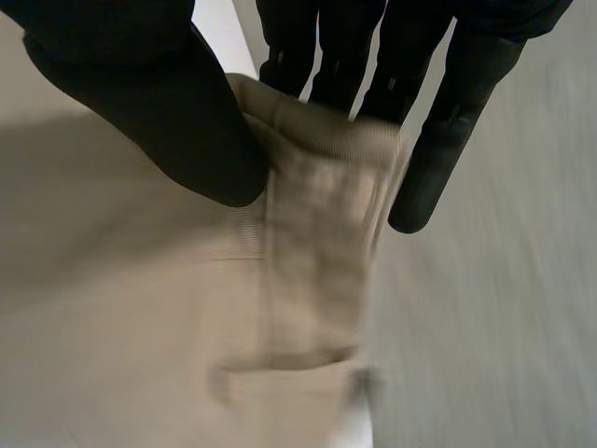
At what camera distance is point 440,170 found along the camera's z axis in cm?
12.1

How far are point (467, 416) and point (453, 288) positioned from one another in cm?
19.1

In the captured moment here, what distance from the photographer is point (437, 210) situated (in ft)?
1.812

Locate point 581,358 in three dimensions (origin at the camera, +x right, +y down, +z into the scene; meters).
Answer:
(0.386, 0.186, 0.490)

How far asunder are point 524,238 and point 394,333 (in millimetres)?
235

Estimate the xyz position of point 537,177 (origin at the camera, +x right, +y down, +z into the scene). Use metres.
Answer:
(0.336, -0.060, 0.505)

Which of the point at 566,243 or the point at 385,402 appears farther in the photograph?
the point at 385,402

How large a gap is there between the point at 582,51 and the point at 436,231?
303mm

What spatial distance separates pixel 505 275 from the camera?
0.521 meters

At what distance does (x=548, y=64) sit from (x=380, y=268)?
1.210 feet

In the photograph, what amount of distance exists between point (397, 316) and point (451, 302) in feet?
0.274

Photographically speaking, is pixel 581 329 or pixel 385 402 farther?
pixel 385 402

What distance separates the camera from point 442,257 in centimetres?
55.1

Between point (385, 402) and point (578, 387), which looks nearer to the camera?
point (578, 387)

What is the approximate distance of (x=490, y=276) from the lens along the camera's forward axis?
0.528m

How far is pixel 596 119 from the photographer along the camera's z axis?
480 mm

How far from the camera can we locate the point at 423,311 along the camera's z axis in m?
0.562

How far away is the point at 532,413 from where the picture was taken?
0.511 meters

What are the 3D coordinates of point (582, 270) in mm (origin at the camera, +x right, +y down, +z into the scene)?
(386, 66, 488)

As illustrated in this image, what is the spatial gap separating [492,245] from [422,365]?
21.0 centimetres

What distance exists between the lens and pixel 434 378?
0.558m
